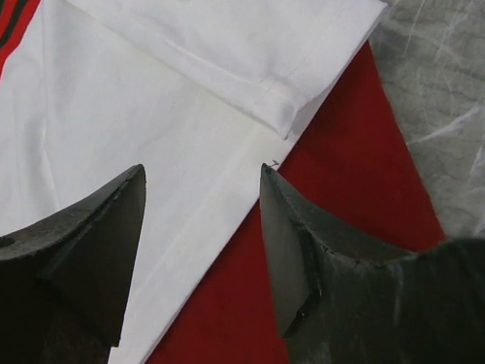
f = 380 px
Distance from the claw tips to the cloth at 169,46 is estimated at 4.4 inches.
